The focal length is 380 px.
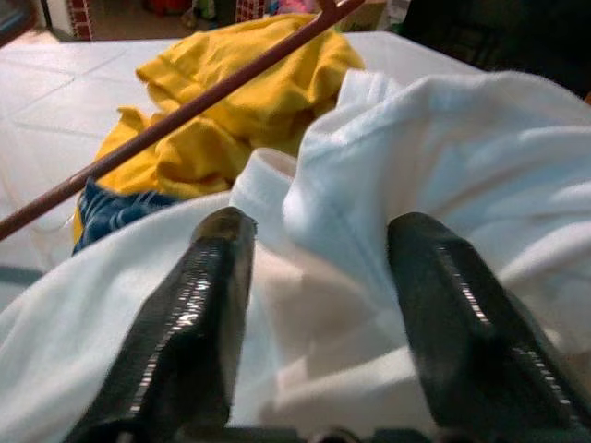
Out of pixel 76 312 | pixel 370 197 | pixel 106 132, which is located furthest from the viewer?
pixel 106 132

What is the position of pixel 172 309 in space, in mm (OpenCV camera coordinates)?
(-21, 16, 63)

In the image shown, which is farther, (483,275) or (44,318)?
(44,318)

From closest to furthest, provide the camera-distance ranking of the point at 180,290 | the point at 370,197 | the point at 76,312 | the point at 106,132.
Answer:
1. the point at 180,290
2. the point at 370,197
3. the point at 76,312
4. the point at 106,132

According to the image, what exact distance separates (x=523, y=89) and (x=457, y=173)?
1.15 inches

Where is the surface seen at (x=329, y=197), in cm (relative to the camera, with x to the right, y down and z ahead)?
(0.8, -0.5, 8.6)

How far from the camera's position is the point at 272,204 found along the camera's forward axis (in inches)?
4.53

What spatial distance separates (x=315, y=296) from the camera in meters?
0.106

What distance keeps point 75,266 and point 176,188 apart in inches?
3.91

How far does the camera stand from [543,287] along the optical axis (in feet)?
0.306

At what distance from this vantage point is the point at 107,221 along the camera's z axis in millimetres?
154

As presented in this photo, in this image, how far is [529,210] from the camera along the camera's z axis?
0.104 meters

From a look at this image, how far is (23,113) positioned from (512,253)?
38.2 cm

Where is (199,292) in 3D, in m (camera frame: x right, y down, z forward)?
(-0.017, 0.013, 0.065)

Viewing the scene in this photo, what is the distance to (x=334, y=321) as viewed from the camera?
107mm

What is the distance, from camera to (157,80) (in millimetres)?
290

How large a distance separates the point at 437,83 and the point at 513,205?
1.64 inches

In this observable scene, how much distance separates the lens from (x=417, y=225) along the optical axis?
0.091 metres

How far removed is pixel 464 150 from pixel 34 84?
411 millimetres

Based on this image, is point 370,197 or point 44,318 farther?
point 44,318

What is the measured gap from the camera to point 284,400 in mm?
101

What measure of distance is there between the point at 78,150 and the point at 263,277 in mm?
257

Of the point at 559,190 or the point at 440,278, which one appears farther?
the point at 559,190
